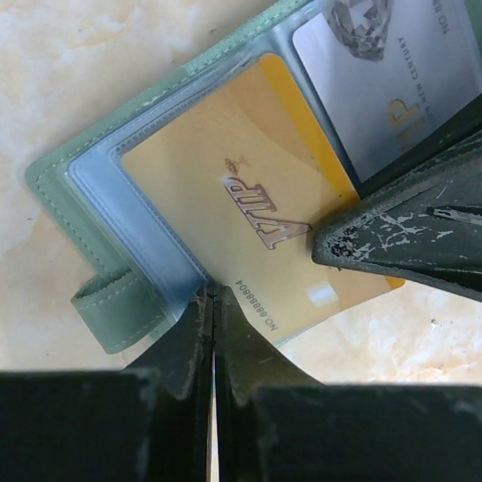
### With col = 1 - int(2 * x / width), which index would the white VIP card near (389, 50) get, column 1 or column 0?
Column 0

### If you numbered the gold card near (237, 173) and the white VIP card near (389, 50) from left to right, which would get number 1: the gold card near (237, 173) or the white VIP card near (389, 50)?
The gold card

